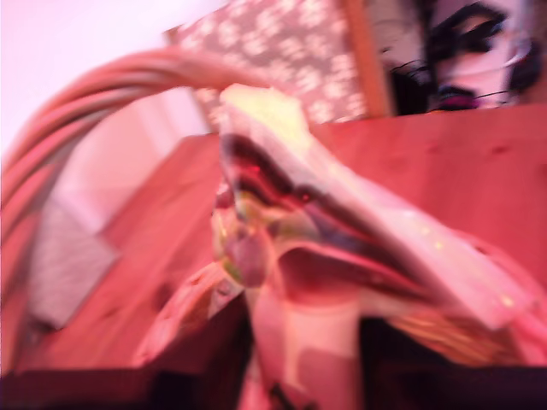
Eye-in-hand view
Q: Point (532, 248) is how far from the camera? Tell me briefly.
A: Maybe 29.5 centimeters.
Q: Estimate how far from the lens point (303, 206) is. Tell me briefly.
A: Approximately 10.2 centimeters.
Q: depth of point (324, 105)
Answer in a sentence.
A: The depth is 54.2 centimeters.
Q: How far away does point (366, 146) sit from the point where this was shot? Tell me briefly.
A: Estimated at 46.9 centimeters.
